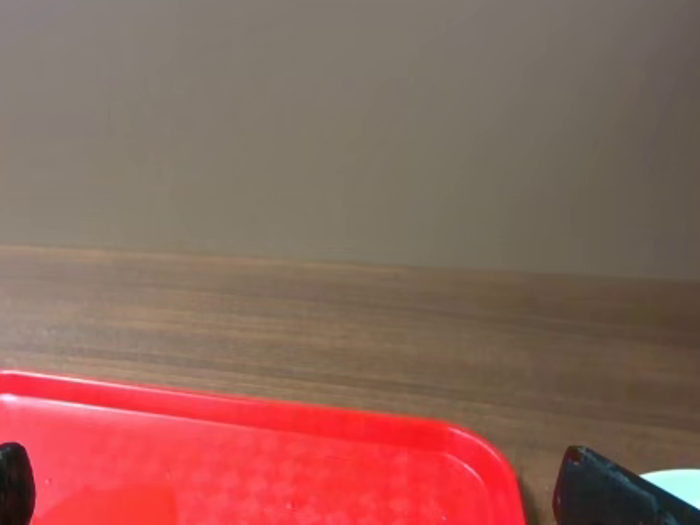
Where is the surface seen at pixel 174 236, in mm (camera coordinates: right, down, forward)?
(-213, -32, 643)

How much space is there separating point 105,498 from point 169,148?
0.399m

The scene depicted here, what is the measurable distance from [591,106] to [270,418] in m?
0.422

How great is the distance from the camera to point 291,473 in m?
0.335

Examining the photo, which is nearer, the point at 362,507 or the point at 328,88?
the point at 362,507

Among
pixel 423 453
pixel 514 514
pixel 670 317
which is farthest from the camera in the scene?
pixel 670 317

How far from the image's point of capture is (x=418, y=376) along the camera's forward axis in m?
0.438

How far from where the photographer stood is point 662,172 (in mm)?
570

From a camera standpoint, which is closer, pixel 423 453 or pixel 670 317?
pixel 423 453

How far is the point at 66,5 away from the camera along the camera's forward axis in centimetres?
54.2

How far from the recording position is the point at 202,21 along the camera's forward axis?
1.770 ft

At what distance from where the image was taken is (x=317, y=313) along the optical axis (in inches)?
20.68

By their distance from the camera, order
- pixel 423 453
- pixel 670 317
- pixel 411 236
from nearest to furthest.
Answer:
pixel 423 453, pixel 670 317, pixel 411 236

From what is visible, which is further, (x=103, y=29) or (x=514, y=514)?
(x=103, y=29)

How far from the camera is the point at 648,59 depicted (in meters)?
0.529

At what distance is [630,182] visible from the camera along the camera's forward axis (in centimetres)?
57.6

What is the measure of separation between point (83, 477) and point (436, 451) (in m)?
0.224

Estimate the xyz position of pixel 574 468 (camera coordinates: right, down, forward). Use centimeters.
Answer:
(3.7, 3.4, 9.3)

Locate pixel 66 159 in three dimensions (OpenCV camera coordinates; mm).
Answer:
(-334, -122, 612)

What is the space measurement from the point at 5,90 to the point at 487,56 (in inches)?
20.53

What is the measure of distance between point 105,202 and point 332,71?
31.2 cm

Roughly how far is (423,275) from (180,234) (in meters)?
0.288

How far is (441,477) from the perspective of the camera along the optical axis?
33.8 centimetres
